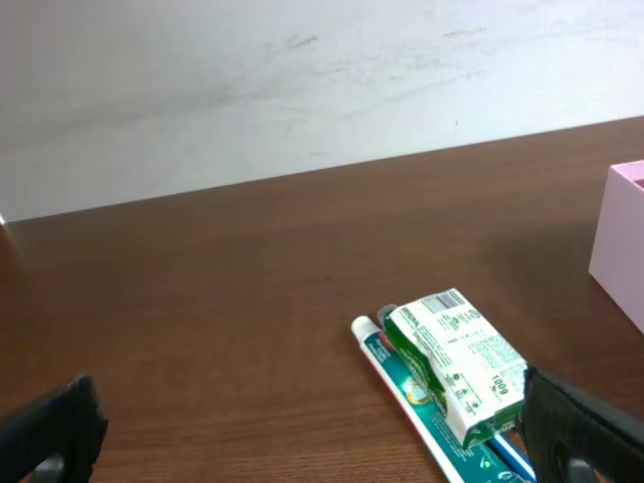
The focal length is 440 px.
Input: Horizontal and vertical move so the jaws point at the teal tube at <419, 413>? No need to be exact.
Output: right by 6 cm and down by 13 cm
Input: my fingertips and the small green-and-white carton at <462, 360>: how far apart? No need to be exact.
Output: ~17 cm
Input: How far forward along the approach axis does the teal tube at <419, 413> sit relative to the gripper's fingertips? No need to be exact.
Output: ~12 cm
